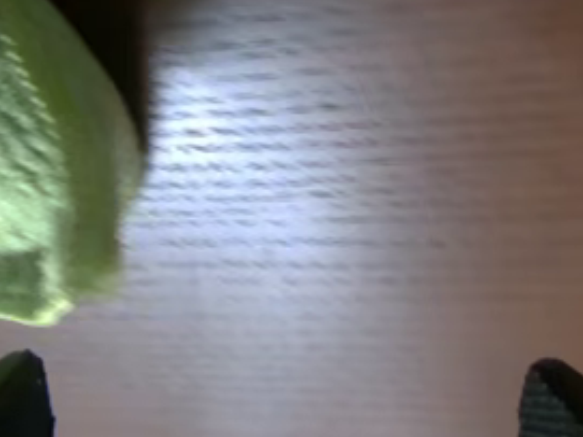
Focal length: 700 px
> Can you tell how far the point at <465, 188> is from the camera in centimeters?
13.3 cm.
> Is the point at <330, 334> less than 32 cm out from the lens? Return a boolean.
True
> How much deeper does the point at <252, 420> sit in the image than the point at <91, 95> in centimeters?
7.1 cm.
